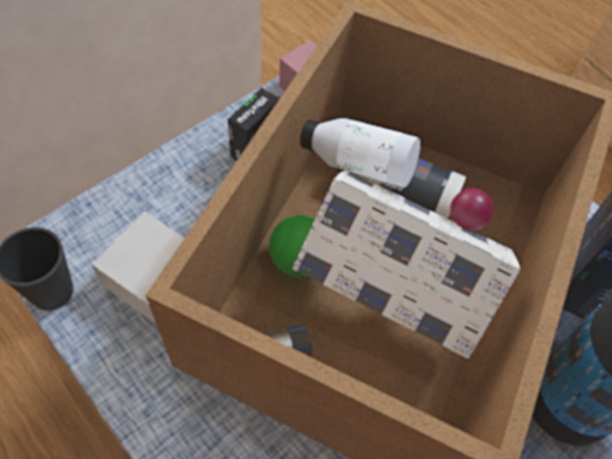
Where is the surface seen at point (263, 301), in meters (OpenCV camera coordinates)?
(-0.046, 0.077, 0.687)

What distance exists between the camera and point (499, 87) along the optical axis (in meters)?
0.682

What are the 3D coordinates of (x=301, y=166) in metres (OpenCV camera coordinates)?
(-0.006, -0.075, 0.749)

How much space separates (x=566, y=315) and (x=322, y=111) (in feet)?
1.152

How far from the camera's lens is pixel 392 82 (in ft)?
2.439

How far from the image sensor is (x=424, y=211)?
1.993 feet

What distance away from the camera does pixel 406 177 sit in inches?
23.81

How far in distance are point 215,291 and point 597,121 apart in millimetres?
413

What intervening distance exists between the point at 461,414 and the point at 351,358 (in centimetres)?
11.9

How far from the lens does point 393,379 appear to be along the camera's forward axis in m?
0.650

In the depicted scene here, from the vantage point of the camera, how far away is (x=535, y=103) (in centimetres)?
67.7

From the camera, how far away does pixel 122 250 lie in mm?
659

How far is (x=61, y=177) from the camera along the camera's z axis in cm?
108.5

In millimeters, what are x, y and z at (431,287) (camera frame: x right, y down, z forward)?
(111, 51, 570)

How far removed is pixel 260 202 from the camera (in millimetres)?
650
